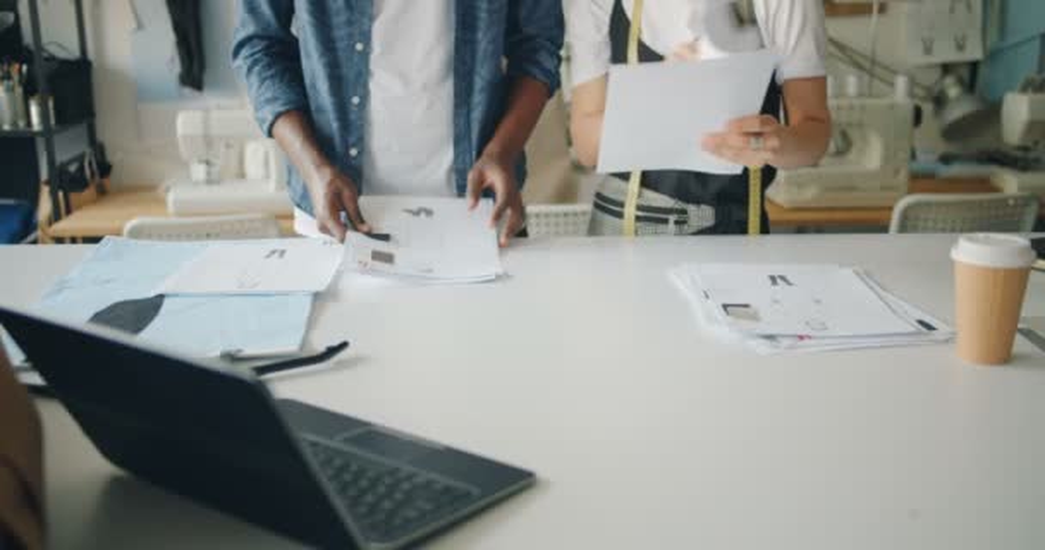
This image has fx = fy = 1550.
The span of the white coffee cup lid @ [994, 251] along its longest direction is 0.1 m.
